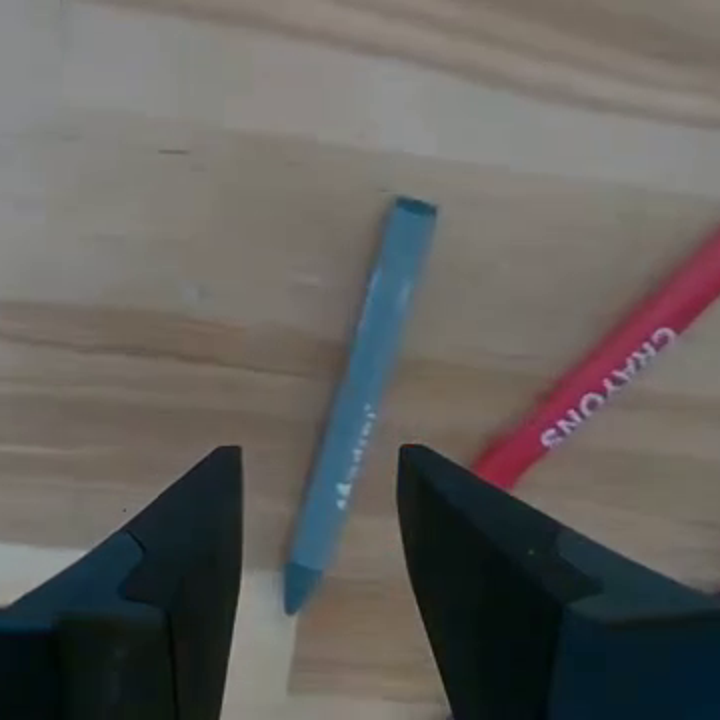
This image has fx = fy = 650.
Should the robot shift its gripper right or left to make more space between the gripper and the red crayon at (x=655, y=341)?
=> Left.
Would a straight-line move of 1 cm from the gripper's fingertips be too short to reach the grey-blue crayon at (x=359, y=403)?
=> Yes.
